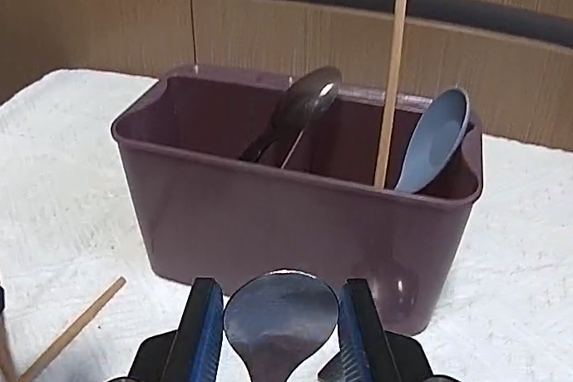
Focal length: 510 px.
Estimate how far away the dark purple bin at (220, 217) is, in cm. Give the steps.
Physical size ≈ 17.5 cm
Edges: (120, 150), (464, 228)
Size in the image = √((464 - 120)² + (228 - 150)²) = 353 px
Distance = focal length · physical size / size in the image = 510 · 17.5 / 353 = 25.3 cm
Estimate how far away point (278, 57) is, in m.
0.49
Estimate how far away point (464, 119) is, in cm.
25.1
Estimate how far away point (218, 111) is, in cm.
31.7
